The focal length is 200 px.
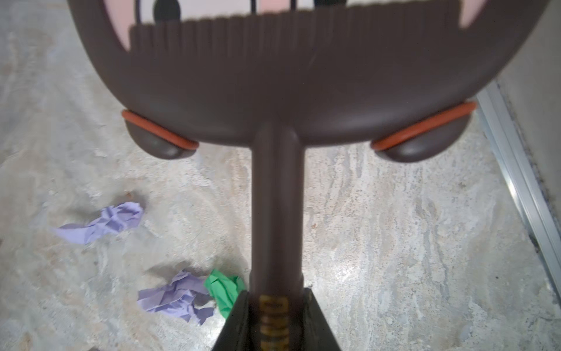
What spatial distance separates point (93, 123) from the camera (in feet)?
0.695

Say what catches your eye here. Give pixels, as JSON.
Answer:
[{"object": "brush", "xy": [278, 76]}]

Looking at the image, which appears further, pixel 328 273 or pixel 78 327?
pixel 78 327

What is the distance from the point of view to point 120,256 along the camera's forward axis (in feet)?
0.728

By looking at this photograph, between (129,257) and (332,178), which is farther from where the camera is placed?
(129,257)

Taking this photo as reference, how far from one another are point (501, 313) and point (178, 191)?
1.120 feet

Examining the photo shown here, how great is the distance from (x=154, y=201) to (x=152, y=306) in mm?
96

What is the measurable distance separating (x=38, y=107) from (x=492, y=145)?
1.515 feet

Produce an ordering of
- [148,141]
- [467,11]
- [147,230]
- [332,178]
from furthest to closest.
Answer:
1. [147,230]
2. [332,178]
3. [148,141]
4. [467,11]

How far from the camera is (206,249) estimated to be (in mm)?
212

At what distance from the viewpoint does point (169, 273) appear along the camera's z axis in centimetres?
21.8

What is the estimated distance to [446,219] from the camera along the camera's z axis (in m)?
0.188

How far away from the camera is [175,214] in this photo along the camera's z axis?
0.695 feet

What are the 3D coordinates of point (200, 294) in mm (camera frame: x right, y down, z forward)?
(-73, 102, 205)

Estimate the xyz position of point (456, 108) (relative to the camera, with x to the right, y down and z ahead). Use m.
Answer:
(0.059, -0.024, 0.062)

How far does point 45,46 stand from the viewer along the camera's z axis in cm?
20.9

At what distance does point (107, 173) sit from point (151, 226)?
7.2cm

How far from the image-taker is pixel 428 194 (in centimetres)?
18.8
